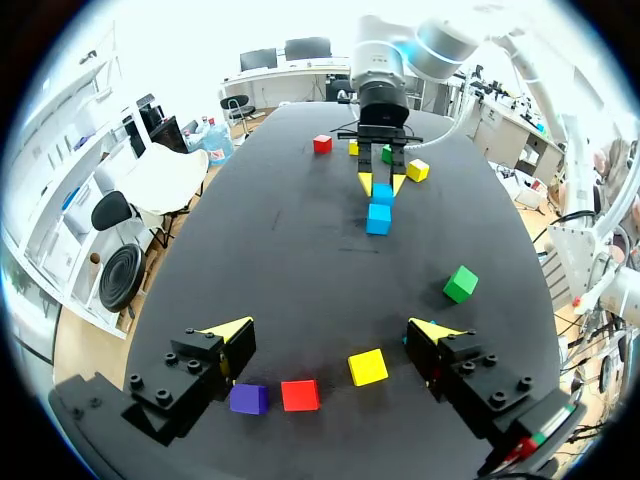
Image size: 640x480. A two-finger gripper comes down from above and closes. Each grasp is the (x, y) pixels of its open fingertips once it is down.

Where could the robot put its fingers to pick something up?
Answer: [[276, 395], [329, 392]]

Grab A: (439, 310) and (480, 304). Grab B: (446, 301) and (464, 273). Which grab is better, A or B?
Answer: B

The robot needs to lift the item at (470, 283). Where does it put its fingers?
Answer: [[436, 291], [477, 289]]

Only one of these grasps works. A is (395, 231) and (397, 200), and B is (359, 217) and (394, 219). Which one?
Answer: B

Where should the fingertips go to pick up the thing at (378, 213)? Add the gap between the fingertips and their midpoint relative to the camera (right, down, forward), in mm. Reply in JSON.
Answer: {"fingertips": [[358, 221], [394, 225]], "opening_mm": 53, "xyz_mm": [67, -31, 297]}

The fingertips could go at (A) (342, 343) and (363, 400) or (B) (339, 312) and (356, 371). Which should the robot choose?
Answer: A

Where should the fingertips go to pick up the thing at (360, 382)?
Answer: [[339, 374], [389, 361]]

